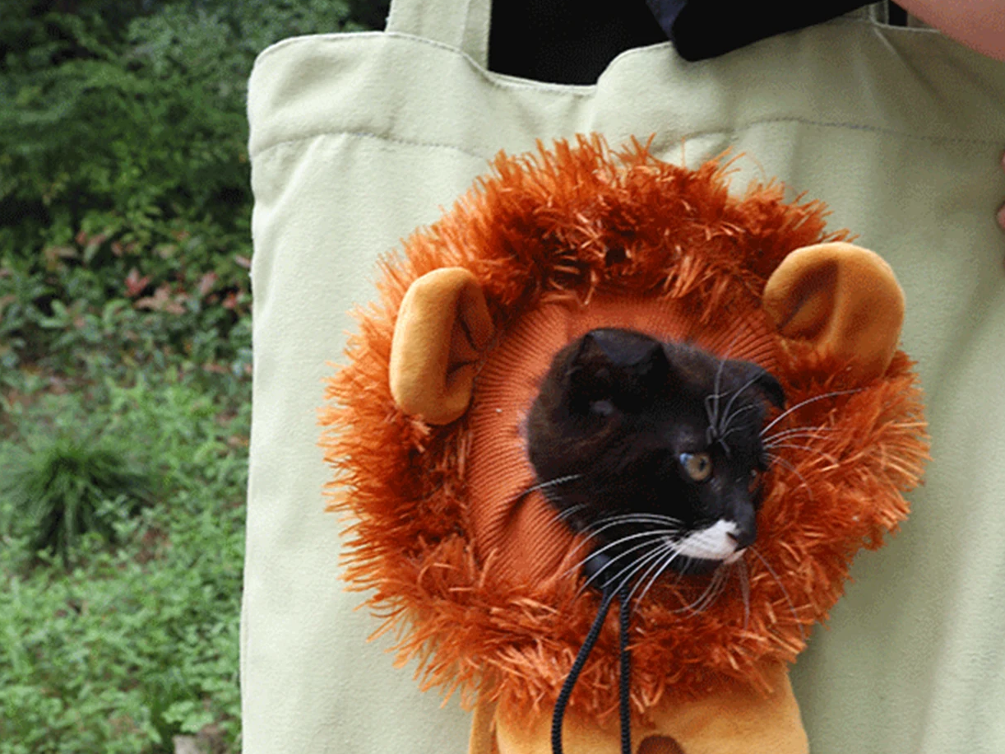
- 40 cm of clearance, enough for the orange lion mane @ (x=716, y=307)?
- yes
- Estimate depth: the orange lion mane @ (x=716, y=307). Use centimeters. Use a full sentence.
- Looking through the camera, the orange lion mane @ (x=716, y=307) is about 85.8 cm away.
